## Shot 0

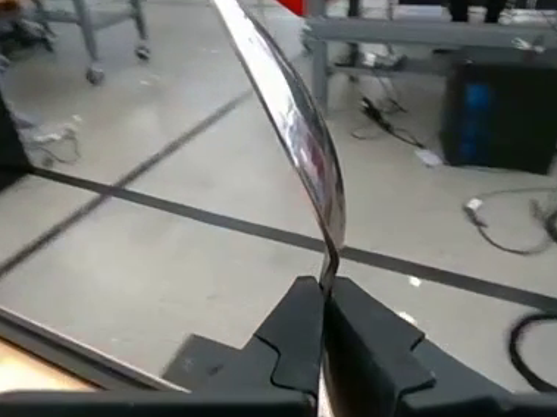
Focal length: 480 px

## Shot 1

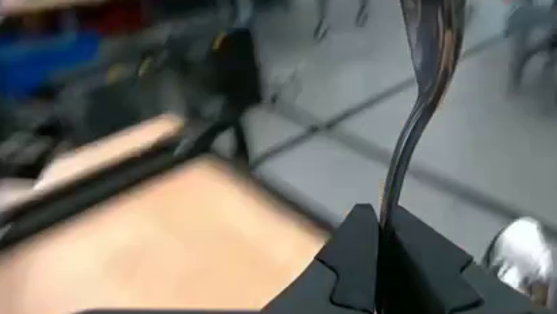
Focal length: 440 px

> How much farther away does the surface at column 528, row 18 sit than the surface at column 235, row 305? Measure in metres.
~1.68 metres
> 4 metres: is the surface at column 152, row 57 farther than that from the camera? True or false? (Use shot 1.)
false
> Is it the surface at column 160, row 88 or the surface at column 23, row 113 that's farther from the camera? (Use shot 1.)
the surface at column 160, row 88
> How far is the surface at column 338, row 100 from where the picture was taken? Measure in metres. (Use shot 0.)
~2.91 metres
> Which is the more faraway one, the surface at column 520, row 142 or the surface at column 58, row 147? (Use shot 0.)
the surface at column 58, row 147
